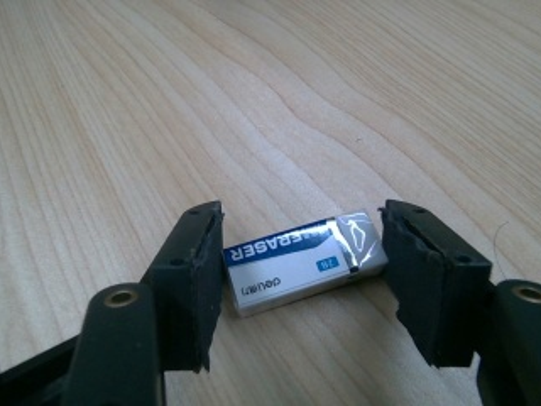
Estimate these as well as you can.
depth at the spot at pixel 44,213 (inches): 5
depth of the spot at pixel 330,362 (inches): 4
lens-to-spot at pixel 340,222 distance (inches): 4
